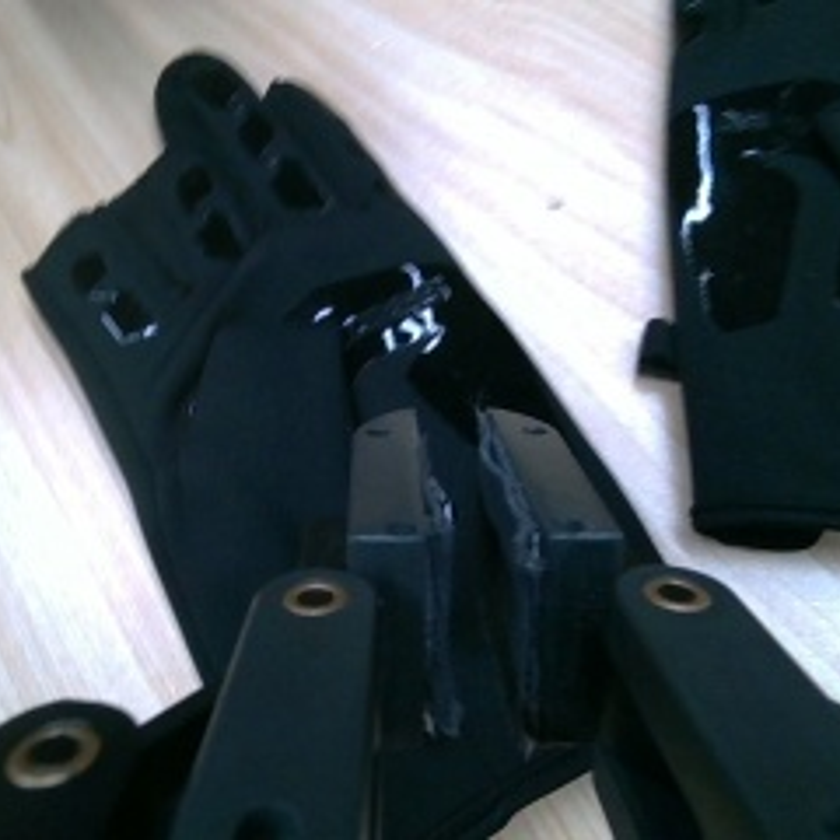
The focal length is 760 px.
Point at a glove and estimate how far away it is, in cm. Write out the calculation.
Position in the image: (264, 309)
Endpoints: (158, 567), (504, 329)
Size in pixels = √((504 - 158)² + (567 - 329)²) = 420 px
Actual size ≈ 9.6 cm
Distance = focal length × actual size / size in pixels = 760 × 9.6 / 420 = 17.4 cm
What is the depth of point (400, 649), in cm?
7.8
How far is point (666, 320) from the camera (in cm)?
18.3
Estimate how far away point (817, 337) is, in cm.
16.8
